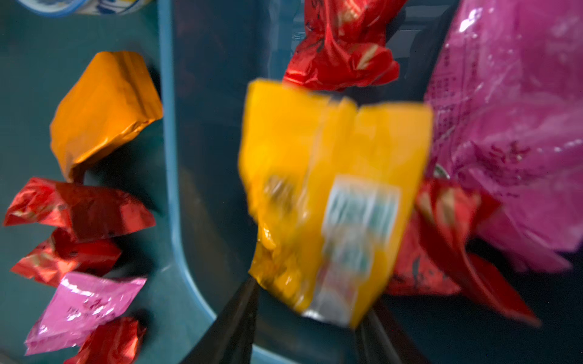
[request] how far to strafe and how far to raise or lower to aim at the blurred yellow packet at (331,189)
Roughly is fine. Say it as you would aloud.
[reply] Right one centimetre and up six centimetres
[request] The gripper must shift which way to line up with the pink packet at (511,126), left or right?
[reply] Right
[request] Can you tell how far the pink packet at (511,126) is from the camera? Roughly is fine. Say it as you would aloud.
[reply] Seven centimetres
